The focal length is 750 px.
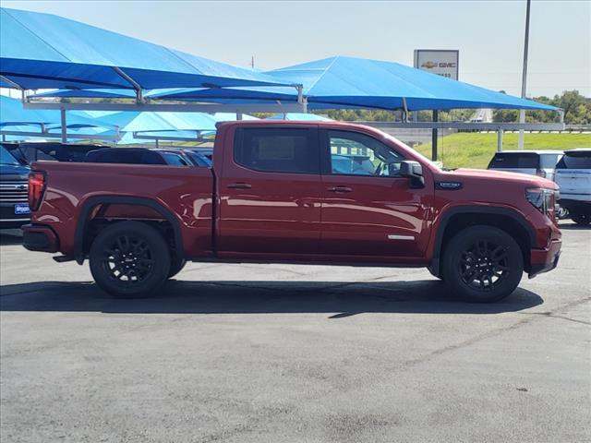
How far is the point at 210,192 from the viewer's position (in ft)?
27.0

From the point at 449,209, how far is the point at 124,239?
142 inches

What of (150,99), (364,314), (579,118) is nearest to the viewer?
(364,314)

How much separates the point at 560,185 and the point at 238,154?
37.6 feet

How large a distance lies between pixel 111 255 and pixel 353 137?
3.02m

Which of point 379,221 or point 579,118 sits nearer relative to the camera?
point 379,221

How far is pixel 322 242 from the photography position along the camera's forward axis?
820 centimetres

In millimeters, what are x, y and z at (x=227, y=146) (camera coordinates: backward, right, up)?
(-8367, -758, 840)

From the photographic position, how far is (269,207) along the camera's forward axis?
820cm

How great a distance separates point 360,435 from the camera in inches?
179

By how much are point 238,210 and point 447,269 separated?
7.77 ft

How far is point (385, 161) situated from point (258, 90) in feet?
40.4

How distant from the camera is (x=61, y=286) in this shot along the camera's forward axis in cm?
936

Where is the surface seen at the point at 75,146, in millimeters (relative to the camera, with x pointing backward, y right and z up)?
(-18188, -5344, 1826)

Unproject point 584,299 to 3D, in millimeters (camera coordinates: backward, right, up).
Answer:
(-8414, 3249, -876)

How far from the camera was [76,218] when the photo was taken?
8.37 m

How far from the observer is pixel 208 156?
1698 centimetres

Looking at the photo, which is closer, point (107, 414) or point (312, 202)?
point (107, 414)

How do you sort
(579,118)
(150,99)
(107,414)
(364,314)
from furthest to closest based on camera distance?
(150,99)
(579,118)
(364,314)
(107,414)

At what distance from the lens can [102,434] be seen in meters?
4.61

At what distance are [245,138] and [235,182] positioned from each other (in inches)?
21.0

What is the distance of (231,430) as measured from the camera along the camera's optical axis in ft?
15.2

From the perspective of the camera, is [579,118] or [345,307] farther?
[579,118]
